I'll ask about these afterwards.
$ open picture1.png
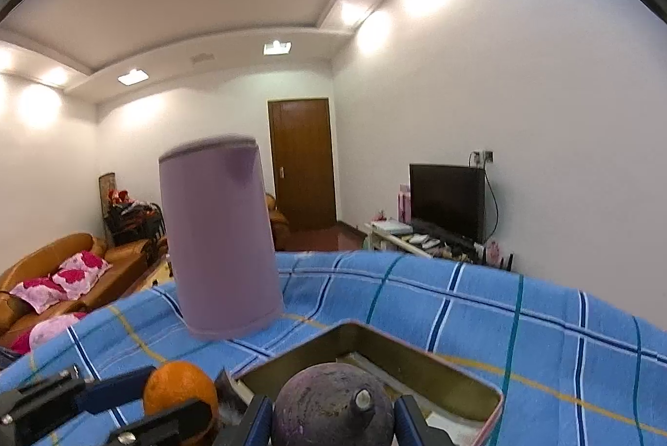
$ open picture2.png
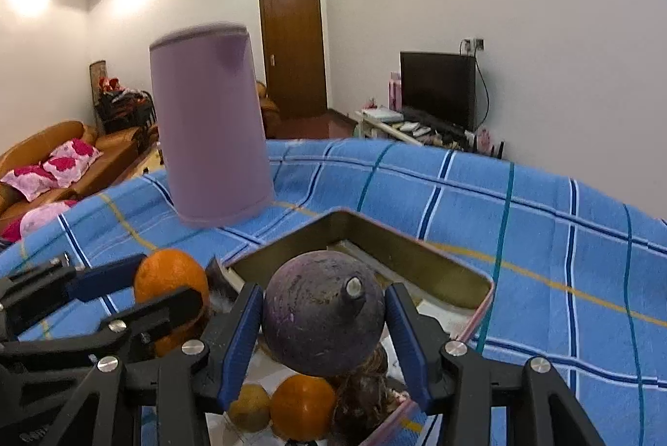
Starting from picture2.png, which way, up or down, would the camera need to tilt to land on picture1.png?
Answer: Up
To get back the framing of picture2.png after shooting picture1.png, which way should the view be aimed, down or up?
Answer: Down
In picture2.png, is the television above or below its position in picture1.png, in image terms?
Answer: Above
